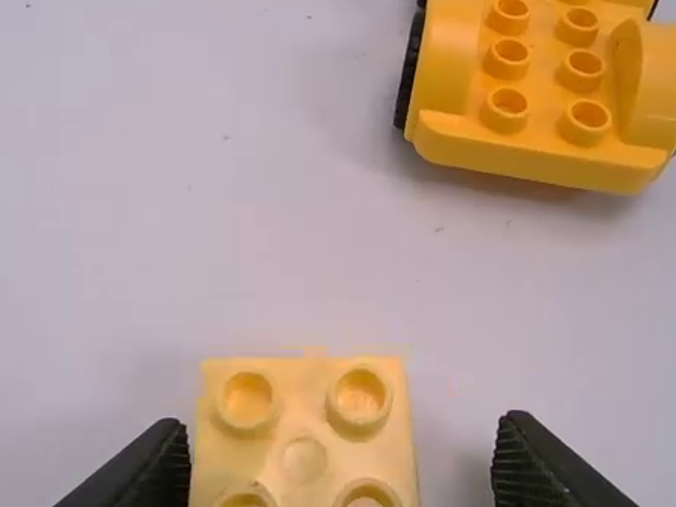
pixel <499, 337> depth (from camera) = 11.8 centimetres.
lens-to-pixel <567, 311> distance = 12.2 centimetres.
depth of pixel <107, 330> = 11.5 centimetres.
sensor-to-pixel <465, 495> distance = 10.2 centimetres.
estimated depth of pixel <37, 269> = 12.1 centimetres.
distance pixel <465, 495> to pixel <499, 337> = 3.1 centimetres.
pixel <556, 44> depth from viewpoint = 13.4 centimetres.
